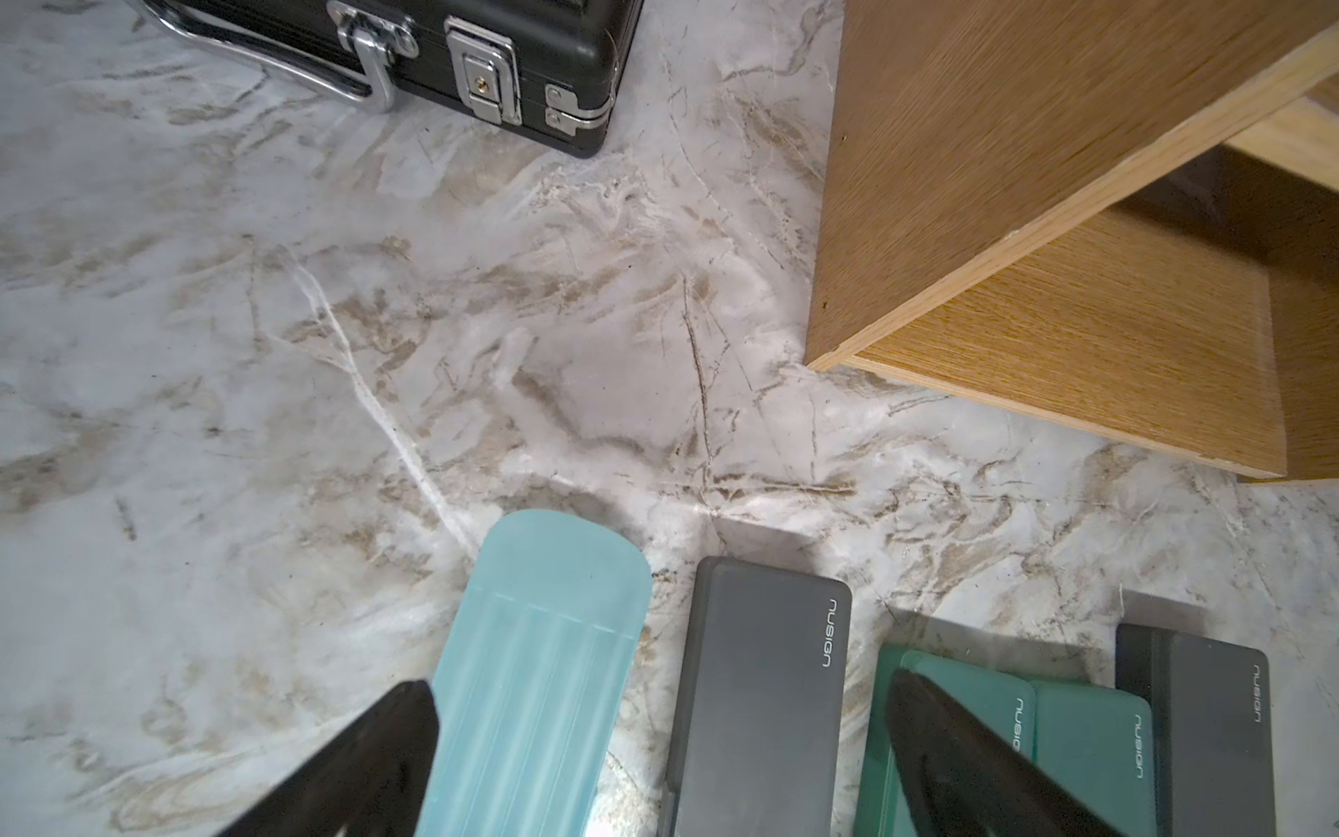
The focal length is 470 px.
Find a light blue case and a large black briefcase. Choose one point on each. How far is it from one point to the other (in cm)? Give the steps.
Light blue case: at (541, 643), depth ≈ 19.3 cm
Large black briefcase: at (518, 62), depth ≈ 19.6 cm
Difference in the image plane ≈ 22.6 cm
Depth difference = 19.6 - 19.3 = 0.3 cm
Distance = sqrt(difference in the image plane^2 + depth difference^2) = sqrt(22.6^2 + 0.3^2) = 22.6 cm
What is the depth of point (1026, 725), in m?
0.218
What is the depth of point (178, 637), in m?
0.181
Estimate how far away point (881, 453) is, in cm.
25.4
